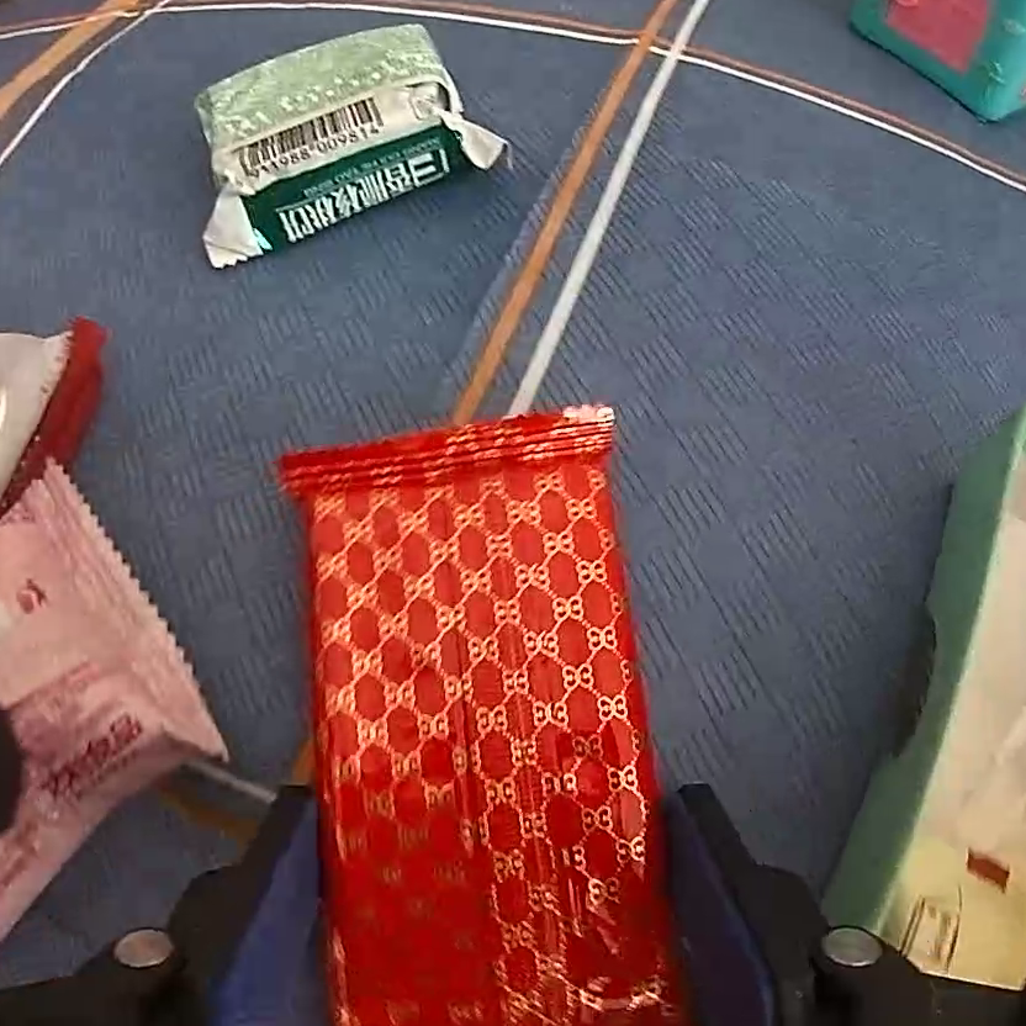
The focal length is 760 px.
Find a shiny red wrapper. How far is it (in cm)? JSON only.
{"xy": [504, 977], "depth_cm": 10.4}
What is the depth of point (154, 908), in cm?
11.8
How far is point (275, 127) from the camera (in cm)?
14.5
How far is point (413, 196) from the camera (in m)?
0.164
